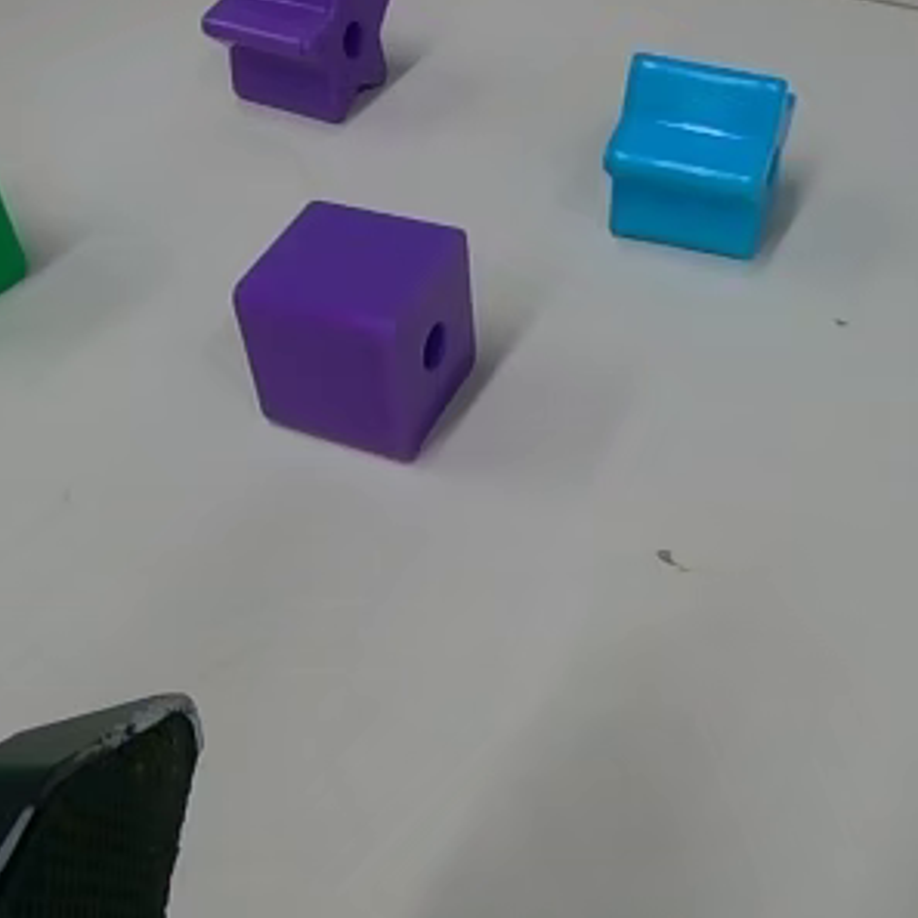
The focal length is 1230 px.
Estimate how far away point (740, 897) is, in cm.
15.3
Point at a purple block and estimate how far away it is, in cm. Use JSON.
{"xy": [353, 310], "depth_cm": 18.7}
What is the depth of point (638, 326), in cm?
23.1
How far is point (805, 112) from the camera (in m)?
0.28
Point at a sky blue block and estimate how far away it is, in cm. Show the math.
Location: (697, 140)
Opposite edges: (677, 246), (711, 67)
Span in pixels = √((711 - 677)² + (246 - 67)²) = 182 px
Physical span ≈ 3.3 cm
Depth = focal length · physical span / span in pixels = 1230 · 3.3 / 182 = 22.3 cm
